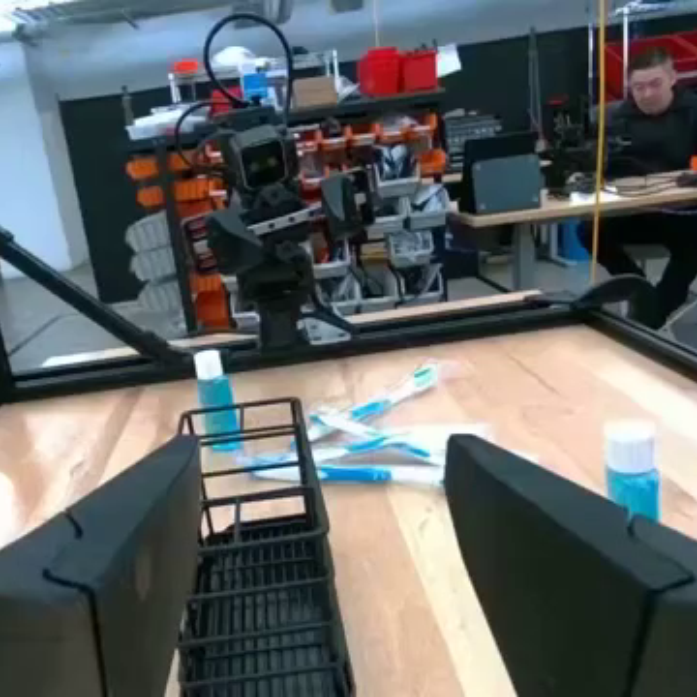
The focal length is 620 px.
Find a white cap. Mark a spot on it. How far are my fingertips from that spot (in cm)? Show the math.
Where the fingertips would meet: pixel (325, 456), depth ~ 10.9 cm
White cap: pixel (628, 434), depth ~ 31.0 cm
Forward = object depth - fingertip depth = 31.0 - 10.9 = 20.1 cm
Right of the fingertips ~ 17.2 cm
Down from the fingertips ~ 2.4 cm
Distance = sqrt(forward**2 + right**2 + down**2) = sqrt(20.1**2 + 17.2**2 + 2.4**2) = 26.6 cm
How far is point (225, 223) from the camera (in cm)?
55.7
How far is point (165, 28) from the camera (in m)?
4.535
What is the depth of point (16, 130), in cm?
475.0
